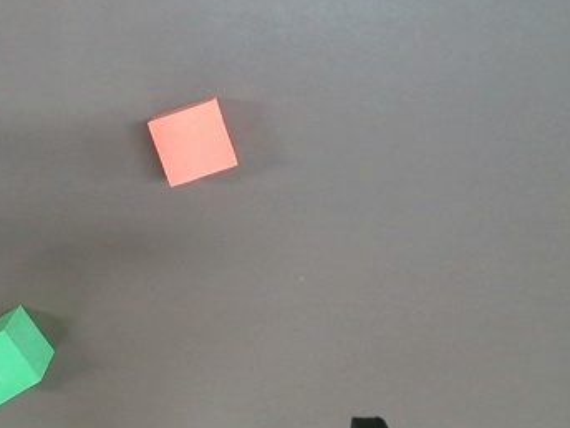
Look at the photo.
Prompt: narrower than 2 inches, the orange cube @ (191, 136)?
A. No
B. Yes
Response: A.

